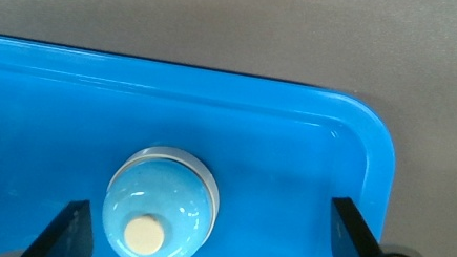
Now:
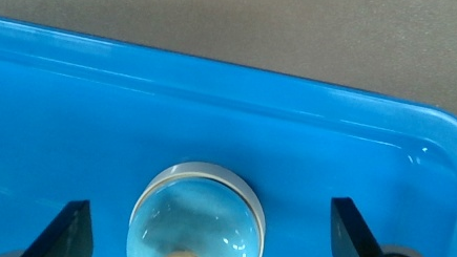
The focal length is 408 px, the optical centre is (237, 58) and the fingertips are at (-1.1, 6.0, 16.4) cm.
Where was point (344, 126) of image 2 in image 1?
[280, 112]
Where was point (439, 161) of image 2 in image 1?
[349, 136]
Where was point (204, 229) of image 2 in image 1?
[164, 200]
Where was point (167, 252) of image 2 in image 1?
[133, 218]
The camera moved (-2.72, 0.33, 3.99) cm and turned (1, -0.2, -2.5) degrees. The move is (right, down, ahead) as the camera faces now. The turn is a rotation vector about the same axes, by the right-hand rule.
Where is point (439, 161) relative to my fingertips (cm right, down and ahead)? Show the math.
In image 1: (349, 136)
Lens distortion: small
Without the rotation = (349, 136) rotated by (-1, 0.2, 2.5) degrees = (347, 148)
Shift in x = 347 - 439 = -92 px
Pixels from centre = 347 - 237 = 110 px
Depth = (focal length × move right - pixels from centre × move ahead) / shift = (408 × (-2.72) - 110 × 3.99) / (-92) = (-1109.76 - 438.9) / (-92) = -1548.66 / (-92) = 16.8 cm
Right of the camera = (x - centre x) × depth / focal length = (439 - 237) × 16.8 / 408 = 8.3 cm
Down from the camera = (y - centre y) × depth / focal length = (161 - 58) × 16.8 / 408 = 4.2 cm
Offset = (right, down, depth) - fingertips = (8.3, 4.2, 16.8) - (-1.1, 6.0, 16.4) = (9.4, -1.8, 0.4) cm
Between the fingers? no
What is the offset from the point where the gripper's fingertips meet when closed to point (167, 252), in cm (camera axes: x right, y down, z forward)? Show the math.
In image 1: (133, 218)
Lens distortion: small
Without the rotation = (133, 218) rotated by (-1, 0.2, 2.5) degrees = (127, 221)
Shift in x = 127 - 167 = -40 px
Pixels from centre = 127 - 237 = -110 px
Depth = (focal length × move right - pixels from centre × move ahead) / shift = (408 × (-2.72) - (-110) × 3.99) / (-40) = (-1109.76 - (-438.9)) / (-40) = -670.86 / (-40) = 16.8 cm
Right of the camera = (x - centre x) × depth / focal length = (167 - 237) × 16.8 / 408 = -2.9 cm
Down from the camera = (y - centre y) × depth / focal length = (252 - 58) × 16.8 / 408 = 8.0 cm
Offset = (right, down, depth) - fingertips = (-2.9, 8.0, 16.8) - (-1.1, 6.0, 16.4) = (-1.8, 2.0, 0.4) cm
Between the fingers? no
